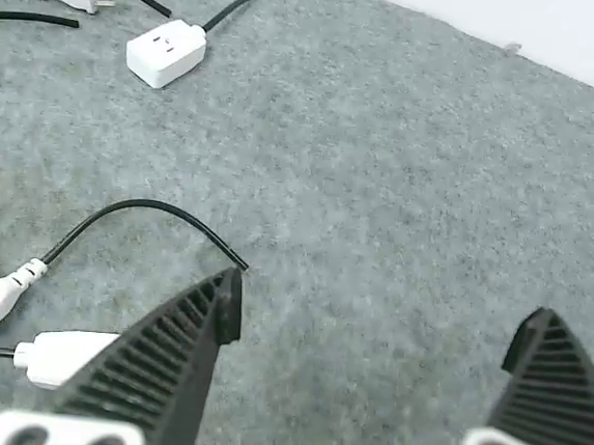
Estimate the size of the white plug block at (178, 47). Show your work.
Physical span ≈ 5.6 cm
Opposite edges: (131, 71), (205, 34)
Span in the image = √((205 - 131)² + (71 - 34)²) = 83 px
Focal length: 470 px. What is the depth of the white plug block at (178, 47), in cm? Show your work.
Depth = focal length · physical span / span in the image = 470 · 5.6 / 83 = 31.7 cm
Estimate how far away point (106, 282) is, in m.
0.23
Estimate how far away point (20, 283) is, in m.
0.22
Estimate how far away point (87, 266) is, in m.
0.24
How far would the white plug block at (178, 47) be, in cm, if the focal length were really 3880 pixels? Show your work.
Depth = focal length · physical span / span in the image = 3880 · 5.6 / 83 = 261.8 cm
